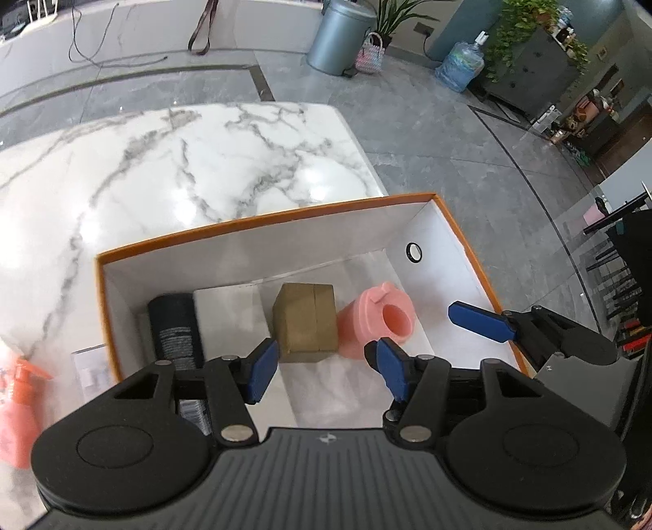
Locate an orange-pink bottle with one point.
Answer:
[18,408]

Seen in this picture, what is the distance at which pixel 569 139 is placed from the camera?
2.956 meters

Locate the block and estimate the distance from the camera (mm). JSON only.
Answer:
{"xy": [308, 322], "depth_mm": 241}

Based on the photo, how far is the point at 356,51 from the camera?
1.269 meters

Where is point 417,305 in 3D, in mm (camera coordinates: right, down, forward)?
(107, 39, 348)

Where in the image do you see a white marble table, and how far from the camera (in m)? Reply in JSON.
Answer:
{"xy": [204, 163], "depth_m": 0.347}

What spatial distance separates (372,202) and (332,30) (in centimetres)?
143.3

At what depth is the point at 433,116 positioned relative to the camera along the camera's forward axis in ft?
5.014

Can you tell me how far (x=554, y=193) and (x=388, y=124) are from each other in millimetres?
1614

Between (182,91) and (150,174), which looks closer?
(150,174)

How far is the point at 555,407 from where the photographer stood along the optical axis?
57 millimetres

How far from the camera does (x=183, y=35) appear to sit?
1006mm

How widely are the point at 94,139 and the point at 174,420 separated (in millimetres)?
437

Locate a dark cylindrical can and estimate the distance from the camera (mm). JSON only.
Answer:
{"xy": [175, 330], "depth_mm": 225}

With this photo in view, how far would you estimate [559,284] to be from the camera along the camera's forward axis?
4.244 feet

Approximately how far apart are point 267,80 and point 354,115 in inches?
17.19

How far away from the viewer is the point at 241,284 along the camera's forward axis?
0.869ft

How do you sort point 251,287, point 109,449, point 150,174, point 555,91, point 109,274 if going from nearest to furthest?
1. point 109,449
2. point 109,274
3. point 251,287
4. point 150,174
5. point 555,91

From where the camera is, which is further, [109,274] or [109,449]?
[109,274]

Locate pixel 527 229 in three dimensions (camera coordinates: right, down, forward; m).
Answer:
(1.080, -0.234, 1.372)

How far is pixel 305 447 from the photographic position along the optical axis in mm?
56
